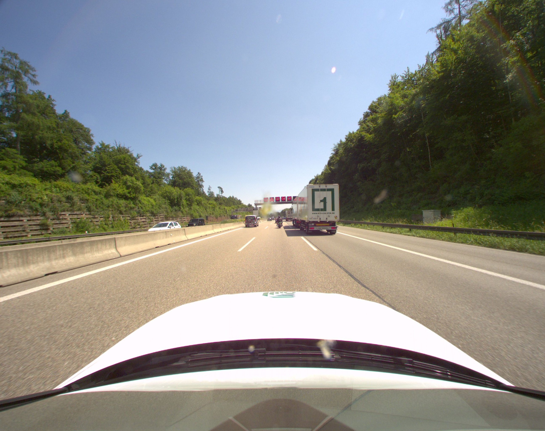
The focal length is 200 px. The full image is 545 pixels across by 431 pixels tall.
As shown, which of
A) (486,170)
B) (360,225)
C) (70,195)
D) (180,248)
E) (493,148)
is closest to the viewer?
(180,248)

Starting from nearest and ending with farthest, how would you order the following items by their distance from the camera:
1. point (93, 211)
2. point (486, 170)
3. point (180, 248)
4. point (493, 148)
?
point (180, 248) → point (493, 148) → point (486, 170) → point (93, 211)

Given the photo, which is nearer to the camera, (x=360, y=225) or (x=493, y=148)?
(x=493, y=148)

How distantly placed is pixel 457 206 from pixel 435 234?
7.34 m

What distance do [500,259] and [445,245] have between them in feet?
10.1

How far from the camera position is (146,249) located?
9.76 meters

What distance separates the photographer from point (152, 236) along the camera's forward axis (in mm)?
10601

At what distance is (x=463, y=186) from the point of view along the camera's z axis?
18972 mm

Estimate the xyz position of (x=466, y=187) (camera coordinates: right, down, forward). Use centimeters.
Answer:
(1750, -240, 1880)

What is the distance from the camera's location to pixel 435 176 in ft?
82.6

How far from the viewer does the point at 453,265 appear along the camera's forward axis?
592 cm

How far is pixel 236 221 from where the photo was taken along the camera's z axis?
32.7 meters

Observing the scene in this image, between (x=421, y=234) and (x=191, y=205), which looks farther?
(x=191, y=205)

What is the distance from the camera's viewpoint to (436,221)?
16499 mm

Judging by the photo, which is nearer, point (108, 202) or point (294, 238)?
point (294, 238)

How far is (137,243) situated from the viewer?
9444 millimetres

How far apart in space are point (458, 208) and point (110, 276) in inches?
845

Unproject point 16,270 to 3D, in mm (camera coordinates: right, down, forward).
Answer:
(-6402, 1355, 5027)

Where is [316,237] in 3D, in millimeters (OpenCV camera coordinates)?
(2776, 1584, 14187)

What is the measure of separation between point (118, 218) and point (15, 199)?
1474 cm

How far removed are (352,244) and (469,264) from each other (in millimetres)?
4765

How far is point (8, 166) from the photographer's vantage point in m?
35.5

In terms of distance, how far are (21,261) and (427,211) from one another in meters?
22.8
